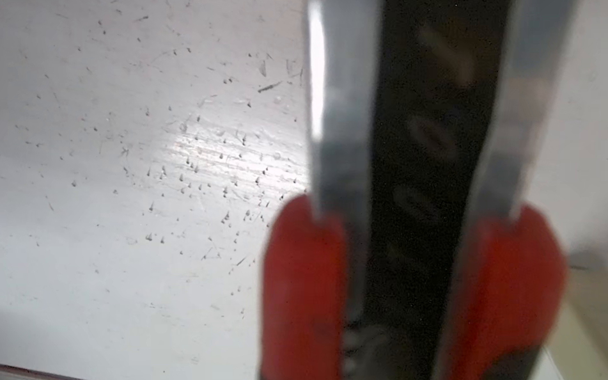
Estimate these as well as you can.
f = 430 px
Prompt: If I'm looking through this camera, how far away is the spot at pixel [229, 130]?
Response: Roughly 0.214 metres.

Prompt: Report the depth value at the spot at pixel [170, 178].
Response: The depth is 0.229 metres.

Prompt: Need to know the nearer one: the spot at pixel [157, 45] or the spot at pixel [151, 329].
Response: The spot at pixel [157, 45] is nearer the lens.

